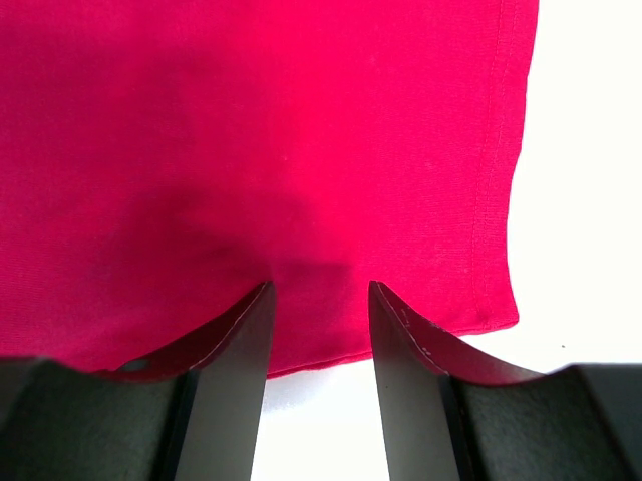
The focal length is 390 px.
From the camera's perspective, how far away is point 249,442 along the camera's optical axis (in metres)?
0.107

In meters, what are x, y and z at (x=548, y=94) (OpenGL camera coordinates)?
(0.115, 0.077, -0.197)

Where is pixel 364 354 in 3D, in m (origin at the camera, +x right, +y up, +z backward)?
(0.019, -0.048, -0.173)

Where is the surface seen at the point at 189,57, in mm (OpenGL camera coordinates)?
(-44, 62, -128)

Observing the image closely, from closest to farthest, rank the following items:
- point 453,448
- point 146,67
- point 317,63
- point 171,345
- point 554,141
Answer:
point 453,448
point 171,345
point 146,67
point 317,63
point 554,141

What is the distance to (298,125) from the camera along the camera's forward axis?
0.483ft

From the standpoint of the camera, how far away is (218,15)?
12.9 cm

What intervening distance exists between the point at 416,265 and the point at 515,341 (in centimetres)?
8.8

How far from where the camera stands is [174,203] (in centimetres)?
13.7

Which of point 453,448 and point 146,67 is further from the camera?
point 146,67

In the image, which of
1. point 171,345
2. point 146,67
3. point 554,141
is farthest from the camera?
point 554,141

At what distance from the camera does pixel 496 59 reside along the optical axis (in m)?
0.178

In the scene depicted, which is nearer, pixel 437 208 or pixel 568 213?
pixel 437 208

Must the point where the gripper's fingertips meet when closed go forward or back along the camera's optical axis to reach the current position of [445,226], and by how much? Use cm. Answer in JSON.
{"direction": "forward", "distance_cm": 3.2}

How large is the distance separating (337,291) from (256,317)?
5.4 centimetres

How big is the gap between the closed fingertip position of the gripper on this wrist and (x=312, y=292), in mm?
10

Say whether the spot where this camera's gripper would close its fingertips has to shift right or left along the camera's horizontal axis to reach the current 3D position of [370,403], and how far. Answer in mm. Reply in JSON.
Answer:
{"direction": "right", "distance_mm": 24}

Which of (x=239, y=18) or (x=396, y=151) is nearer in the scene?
(x=239, y=18)

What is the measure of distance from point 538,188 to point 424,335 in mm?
154

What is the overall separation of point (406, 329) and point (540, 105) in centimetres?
16.2

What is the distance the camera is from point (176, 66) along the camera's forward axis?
0.127 meters

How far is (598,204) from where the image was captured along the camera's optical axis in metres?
0.227

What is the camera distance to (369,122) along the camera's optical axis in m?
0.158

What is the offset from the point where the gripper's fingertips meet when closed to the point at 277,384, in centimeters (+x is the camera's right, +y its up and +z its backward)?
(-1.7, -4.0, -1.3)

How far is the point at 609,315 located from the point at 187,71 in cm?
27.8

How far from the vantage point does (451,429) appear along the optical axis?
0.056 meters
